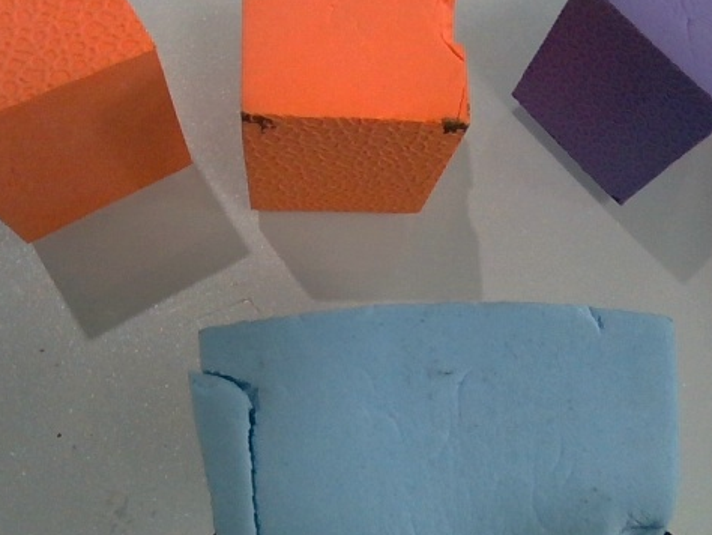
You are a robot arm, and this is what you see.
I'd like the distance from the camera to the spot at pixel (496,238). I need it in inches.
8.6 in.

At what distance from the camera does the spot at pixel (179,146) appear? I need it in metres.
0.197 m.

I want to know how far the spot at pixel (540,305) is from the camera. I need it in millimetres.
72 mm.

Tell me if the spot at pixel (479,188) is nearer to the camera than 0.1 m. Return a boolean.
False

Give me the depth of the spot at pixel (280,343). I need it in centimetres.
6.9 cm.

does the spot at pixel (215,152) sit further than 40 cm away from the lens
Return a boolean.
False

